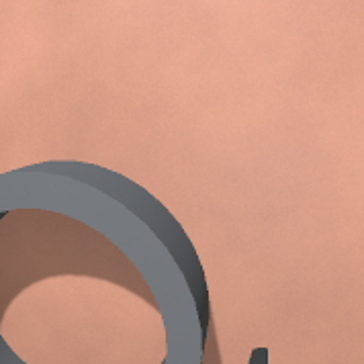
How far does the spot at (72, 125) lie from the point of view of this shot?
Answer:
14.5 cm, roughly.
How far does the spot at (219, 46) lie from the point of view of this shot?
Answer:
13.4 cm, roughly.
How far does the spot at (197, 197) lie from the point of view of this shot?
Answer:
14.2 cm, roughly.
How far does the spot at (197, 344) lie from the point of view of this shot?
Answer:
12.5 cm, roughly.
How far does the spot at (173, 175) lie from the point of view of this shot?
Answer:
14.2 cm, roughly.
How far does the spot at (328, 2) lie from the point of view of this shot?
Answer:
12.6 cm, roughly.
